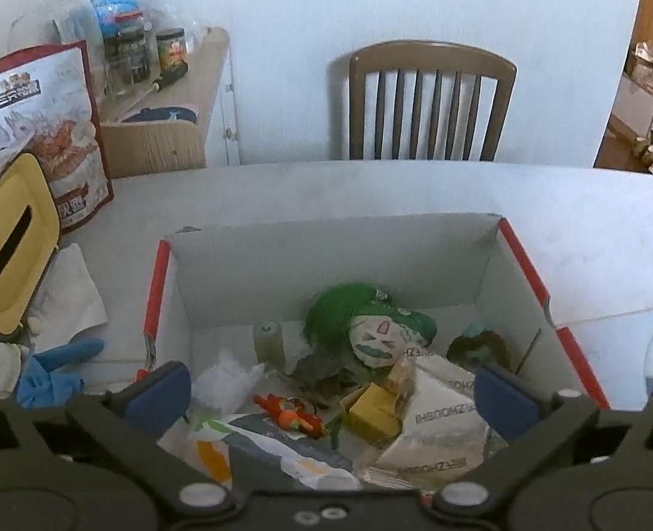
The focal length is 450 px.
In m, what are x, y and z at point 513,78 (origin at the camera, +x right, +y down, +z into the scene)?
(0.470, -0.473, 0.985)

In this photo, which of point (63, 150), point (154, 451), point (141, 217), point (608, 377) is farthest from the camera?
point (141, 217)

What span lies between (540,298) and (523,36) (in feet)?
3.633

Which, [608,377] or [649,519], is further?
[608,377]

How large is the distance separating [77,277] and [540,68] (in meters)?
1.300

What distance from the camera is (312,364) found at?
332 mm

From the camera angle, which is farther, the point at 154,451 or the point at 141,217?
the point at 141,217

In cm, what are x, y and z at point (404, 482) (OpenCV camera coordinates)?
(4.8, 13.4, 25.0)

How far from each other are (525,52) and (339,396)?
1.199 metres

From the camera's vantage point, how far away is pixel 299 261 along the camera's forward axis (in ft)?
1.146

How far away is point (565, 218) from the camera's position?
51.6 cm

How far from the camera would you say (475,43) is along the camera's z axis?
1.070 metres

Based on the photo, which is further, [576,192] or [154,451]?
[576,192]

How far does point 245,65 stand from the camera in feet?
3.472

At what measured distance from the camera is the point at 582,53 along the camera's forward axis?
3.603 feet

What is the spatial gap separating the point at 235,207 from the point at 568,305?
38.7cm

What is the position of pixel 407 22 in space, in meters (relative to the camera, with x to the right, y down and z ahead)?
(0.208, -0.630, 1.023)

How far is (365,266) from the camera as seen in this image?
361 millimetres

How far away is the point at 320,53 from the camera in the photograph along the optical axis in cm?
106.3

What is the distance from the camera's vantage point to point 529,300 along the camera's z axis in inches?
11.70

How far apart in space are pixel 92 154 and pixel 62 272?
0.146m

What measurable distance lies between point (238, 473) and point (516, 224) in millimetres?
416

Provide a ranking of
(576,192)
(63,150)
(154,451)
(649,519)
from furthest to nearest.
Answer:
(576,192) > (63,150) > (154,451) > (649,519)
